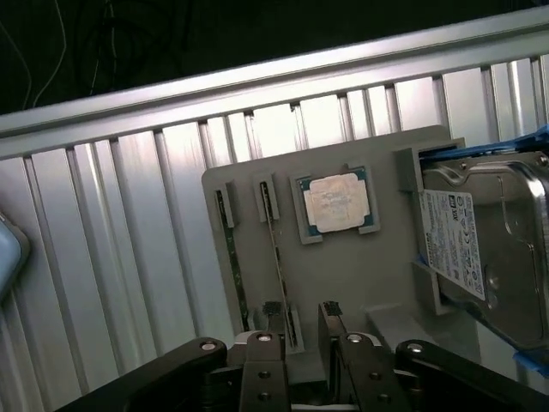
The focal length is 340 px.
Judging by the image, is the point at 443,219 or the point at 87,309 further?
the point at 87,309

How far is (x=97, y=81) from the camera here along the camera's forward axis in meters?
1.054

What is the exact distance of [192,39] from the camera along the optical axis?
3.403 ft

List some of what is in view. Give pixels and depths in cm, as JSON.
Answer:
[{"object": "grey tray", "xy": [352, 274], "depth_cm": 28.1}, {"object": "ram", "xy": [275, 250], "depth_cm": 27.8}, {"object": "hard drive", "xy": [489, 250], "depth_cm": 17.2}, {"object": "square processor", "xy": [336, 202], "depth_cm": 26.3}]

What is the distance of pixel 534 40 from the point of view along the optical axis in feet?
0.884

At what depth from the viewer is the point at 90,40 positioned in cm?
105.1

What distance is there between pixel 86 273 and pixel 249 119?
196 millimetres

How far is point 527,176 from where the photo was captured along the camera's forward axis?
0.138 metres

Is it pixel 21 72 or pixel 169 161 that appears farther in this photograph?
pixel 21 72

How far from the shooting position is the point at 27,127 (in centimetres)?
28.6

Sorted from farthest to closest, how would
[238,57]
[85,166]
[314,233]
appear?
[238,57], [85,166], [314,233]

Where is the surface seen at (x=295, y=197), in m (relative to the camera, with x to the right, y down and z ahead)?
(0.017, -0.010, 0.267)

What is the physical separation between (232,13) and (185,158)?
0.934 meters

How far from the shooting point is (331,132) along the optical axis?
0.915ft

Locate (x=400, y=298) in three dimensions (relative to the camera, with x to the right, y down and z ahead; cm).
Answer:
(10.6, 7.4, 28.2)

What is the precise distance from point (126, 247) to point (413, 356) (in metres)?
0.260

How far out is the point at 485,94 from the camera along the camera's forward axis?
276 millimetres

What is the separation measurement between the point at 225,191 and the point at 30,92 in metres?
1.149
